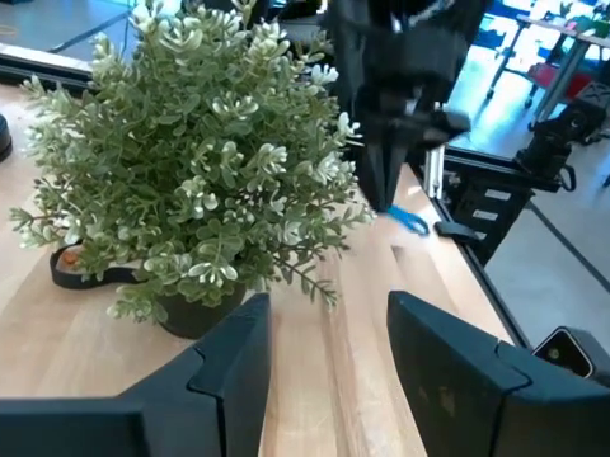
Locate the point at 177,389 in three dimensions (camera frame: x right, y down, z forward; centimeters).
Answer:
(-1.8, 2.3, 5.8)

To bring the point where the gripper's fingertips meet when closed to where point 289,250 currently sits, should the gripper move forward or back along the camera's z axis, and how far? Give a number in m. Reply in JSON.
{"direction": "forward", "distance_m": 0.106}

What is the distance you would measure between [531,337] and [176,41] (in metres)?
1.890

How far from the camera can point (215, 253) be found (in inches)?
6.81

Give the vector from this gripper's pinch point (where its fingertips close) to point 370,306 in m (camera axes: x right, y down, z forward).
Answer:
(0.053, 0.051, 0.269)

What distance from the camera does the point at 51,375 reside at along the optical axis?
0.250 m

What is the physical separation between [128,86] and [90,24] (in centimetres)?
482.0

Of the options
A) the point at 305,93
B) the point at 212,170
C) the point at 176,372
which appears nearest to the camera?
the point at 176,372

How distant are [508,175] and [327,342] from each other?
1.742 ft

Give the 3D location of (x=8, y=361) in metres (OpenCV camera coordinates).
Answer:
(-0.188, 0.084, 0.250)

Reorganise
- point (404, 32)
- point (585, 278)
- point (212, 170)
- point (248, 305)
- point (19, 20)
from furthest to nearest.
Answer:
point (19, 20) > point (585, 278) > point (404, 32) > point (212, 170) > point (248, 305)

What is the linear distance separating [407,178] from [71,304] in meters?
0.496

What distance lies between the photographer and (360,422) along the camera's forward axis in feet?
0.915

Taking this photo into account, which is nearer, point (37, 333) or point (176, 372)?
point (176, 372)

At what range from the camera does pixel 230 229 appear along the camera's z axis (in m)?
0.192

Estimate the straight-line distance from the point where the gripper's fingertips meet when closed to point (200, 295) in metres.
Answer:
0.090

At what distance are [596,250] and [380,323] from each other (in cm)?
272.3

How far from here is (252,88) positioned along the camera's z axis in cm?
19.8

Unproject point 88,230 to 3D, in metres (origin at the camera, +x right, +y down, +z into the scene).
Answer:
(-0.098, 0.001, 0.181)

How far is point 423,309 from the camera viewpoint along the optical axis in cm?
9.3

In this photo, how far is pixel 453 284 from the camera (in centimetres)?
43.7

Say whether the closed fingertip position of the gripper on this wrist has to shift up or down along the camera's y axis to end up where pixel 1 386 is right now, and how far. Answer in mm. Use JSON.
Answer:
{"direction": "down", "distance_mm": 75}

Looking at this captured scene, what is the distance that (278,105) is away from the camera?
0.623 feet

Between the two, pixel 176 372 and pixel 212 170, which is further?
pixel 212 170

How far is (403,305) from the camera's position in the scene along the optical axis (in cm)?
9.5

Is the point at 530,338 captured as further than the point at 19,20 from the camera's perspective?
No

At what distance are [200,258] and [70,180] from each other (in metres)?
0.073
